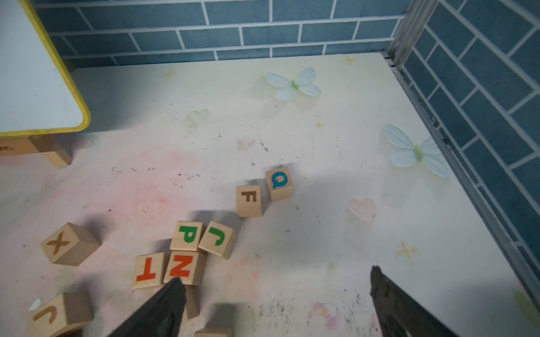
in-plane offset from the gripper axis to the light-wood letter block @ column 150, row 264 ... left by 12.6 centimetres, then down by 7.8 centimetres
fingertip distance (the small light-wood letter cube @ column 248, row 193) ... 14.4 centimetres
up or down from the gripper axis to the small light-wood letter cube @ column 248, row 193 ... down
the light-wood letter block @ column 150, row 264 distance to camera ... 19.5 centimetres
